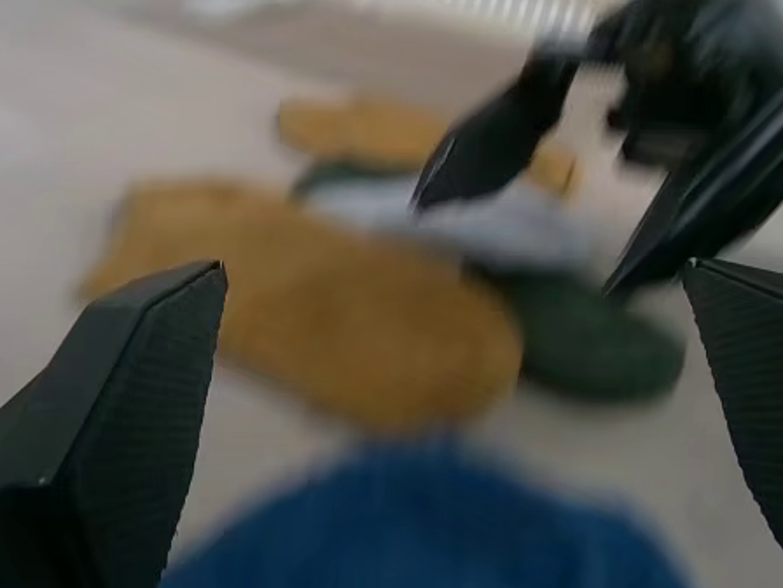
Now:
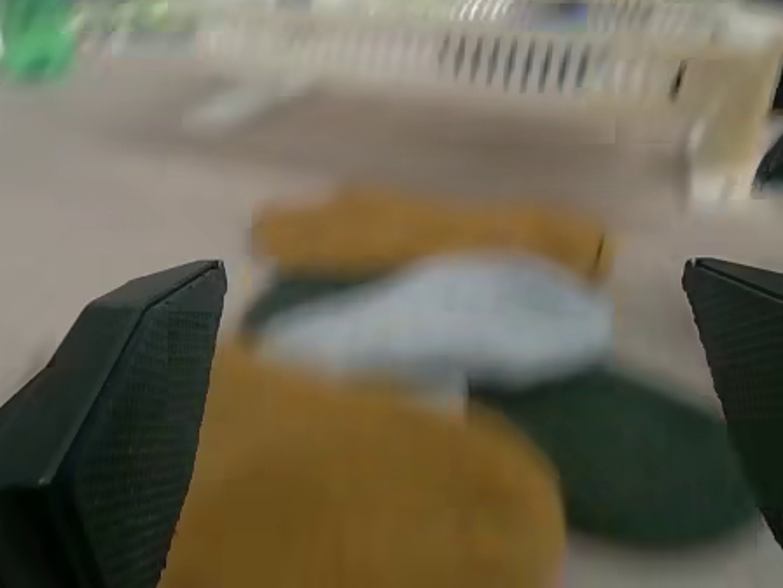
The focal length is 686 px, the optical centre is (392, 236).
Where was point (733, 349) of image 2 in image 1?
on the gripper
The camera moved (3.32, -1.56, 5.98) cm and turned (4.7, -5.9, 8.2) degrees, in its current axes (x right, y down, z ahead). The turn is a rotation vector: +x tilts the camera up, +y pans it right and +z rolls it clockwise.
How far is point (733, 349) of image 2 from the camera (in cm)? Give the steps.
Same point in image 1: it moves with the camera, so can't triangulate
Depth ≈ 9.1 cm
